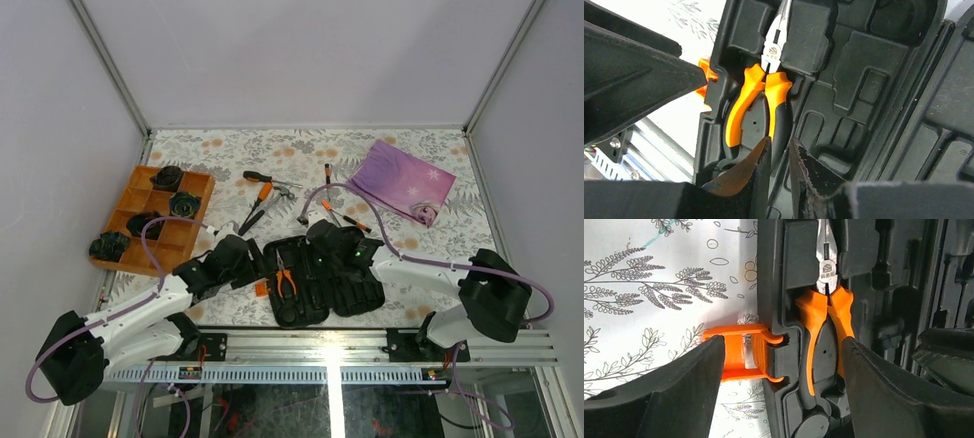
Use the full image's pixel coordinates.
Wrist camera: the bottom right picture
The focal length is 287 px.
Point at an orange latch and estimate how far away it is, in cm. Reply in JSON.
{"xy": [735, 356], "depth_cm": 19.1}
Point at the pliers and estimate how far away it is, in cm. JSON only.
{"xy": [825, 309], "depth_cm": 18.7}
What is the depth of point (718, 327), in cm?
18.1
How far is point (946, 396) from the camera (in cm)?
7.2
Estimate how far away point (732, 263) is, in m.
0.17
